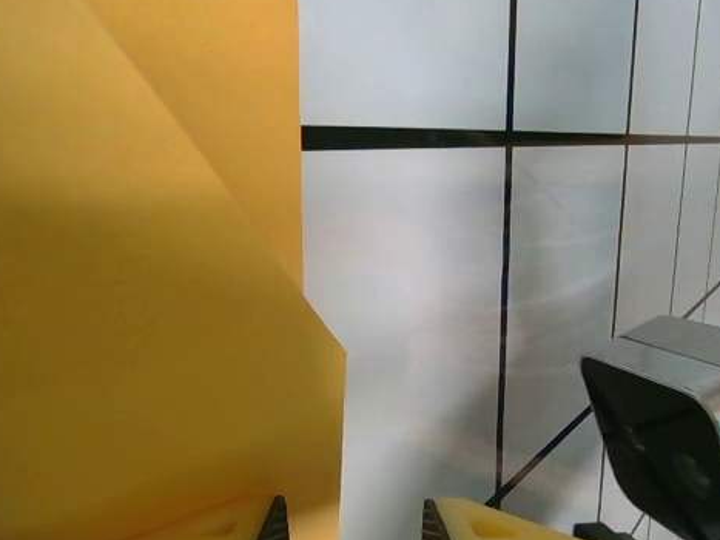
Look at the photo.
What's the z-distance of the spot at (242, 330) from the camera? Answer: The spot at (242, 330) sits about 82mm away.
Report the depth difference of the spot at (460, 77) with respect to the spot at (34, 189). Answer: Around 75mm, I think.
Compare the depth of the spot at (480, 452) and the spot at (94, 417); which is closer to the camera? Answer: The spot at (94, 417), by the look of it.
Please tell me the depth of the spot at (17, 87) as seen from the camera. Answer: Roughly 58mm.
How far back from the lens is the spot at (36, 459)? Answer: That's 64mm.
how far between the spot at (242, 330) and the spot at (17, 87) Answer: ~39mm
